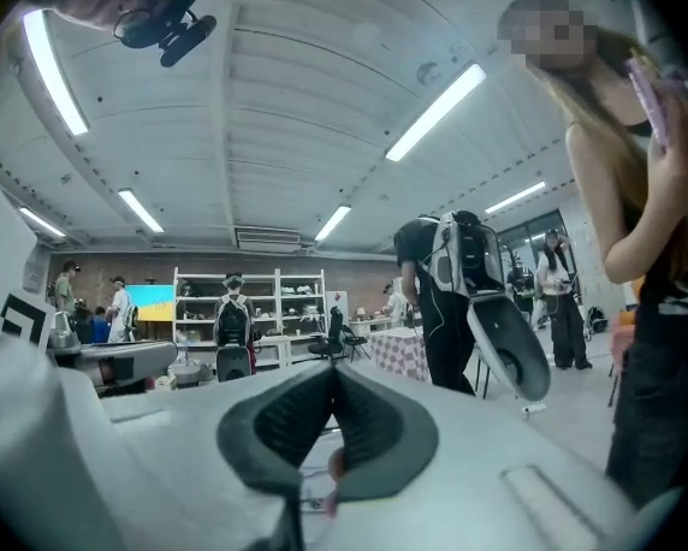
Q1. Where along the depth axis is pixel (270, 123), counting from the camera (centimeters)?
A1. 140.2 cm.

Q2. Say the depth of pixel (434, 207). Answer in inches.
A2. 132.2 in.

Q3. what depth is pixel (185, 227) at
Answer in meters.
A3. 2.719 m.

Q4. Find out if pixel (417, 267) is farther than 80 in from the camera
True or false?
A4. False.

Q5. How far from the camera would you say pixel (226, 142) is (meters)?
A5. 1.437 m.

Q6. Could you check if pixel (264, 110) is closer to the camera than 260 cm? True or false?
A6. True.

